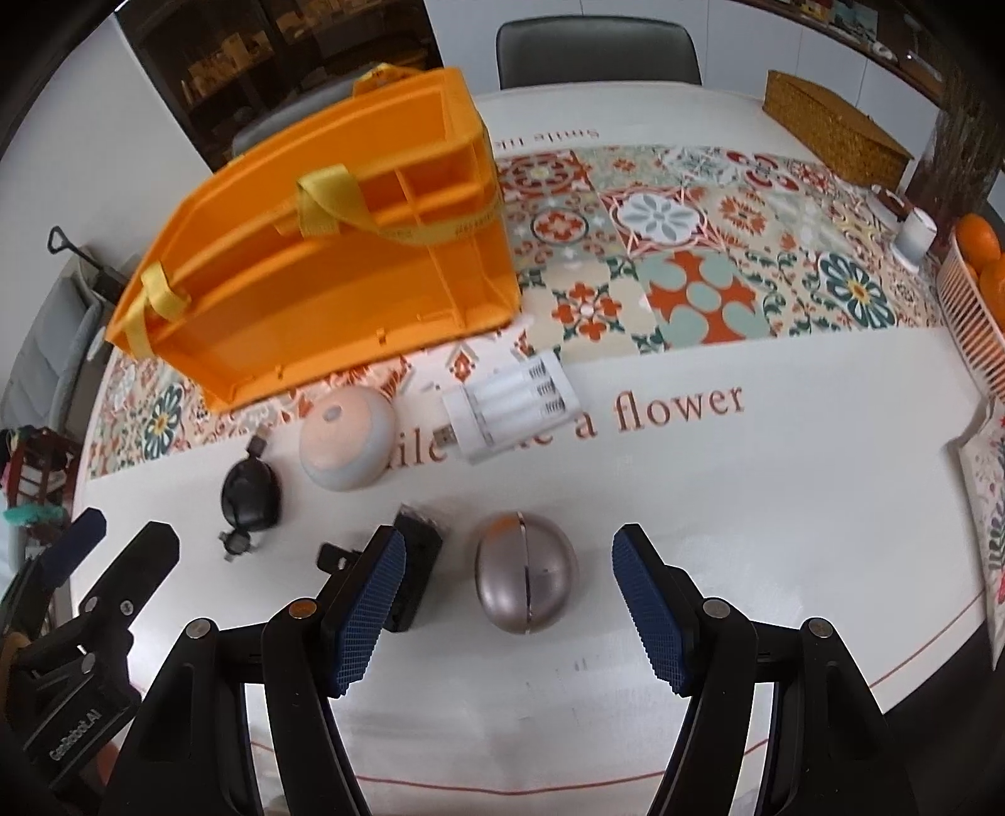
> How long is it, the white battery charger at <509, 405>?
9.0 cm.
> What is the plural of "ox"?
Oxen
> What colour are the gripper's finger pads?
Dark blue
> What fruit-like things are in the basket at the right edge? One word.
Oranges
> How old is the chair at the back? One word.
Unknown
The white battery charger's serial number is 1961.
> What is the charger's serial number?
The charger's serial number is 1961.
